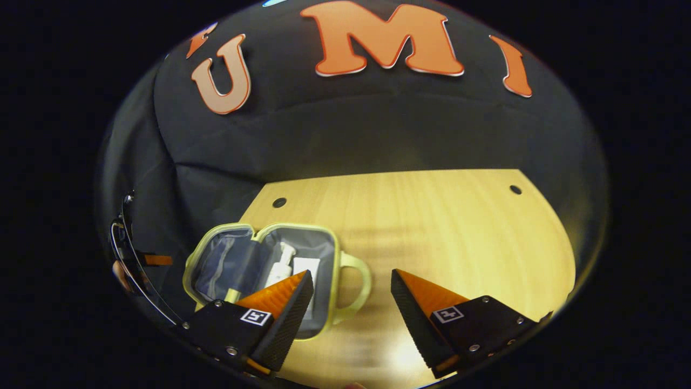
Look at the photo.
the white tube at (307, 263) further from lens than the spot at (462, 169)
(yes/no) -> No.
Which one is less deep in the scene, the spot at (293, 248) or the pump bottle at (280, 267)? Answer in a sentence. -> Out of the spot at (293, 248) and the pump bottle at (280, 267), closest to the camera is the pump bottle at (280, 267).
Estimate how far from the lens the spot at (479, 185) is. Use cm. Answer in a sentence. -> From the viewpoint of this photo, the spot at (479, 185) is 45.6 centimeters away.
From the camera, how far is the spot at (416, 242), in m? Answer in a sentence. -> The spot at (416, 242) appears at a camera distance of 0.369 meters.
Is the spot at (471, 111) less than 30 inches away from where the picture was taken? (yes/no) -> Yes.
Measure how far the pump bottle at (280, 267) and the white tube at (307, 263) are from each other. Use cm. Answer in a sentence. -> A string stretched from the pump bottle at (280, 267) to the white tube at (307, 263) would measure 6.2 centimeters.
